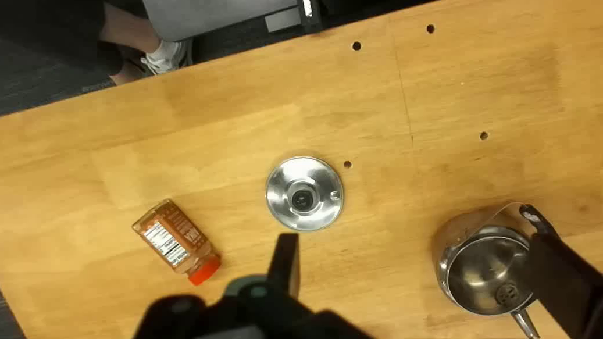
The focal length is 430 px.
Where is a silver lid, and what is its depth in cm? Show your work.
Pixel: (304, 183)
Opposite edges: (266, 193), (343, 193)
Size in the image = 343 − 266 = 77 px
Real size ≈ 9.4 cm
Distance from the camera = focal length × real size / size in the image = 430 × 9.4 / 77 = 52.5 cm
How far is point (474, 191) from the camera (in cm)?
50.8
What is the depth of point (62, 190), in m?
0.557
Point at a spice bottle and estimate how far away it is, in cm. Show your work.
Pixel: (164, 227)
Opposite edges: (148, 211), (211, 275)
Size in the image = √((211 − 148)² + (275 − 211)²) = 90 px
Real size ≈ 10.9 cm
Distance from the camera = focal length × real size / size in the image = 430 × 10.9 / 90 = 52.1 cm
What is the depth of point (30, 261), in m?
0.597
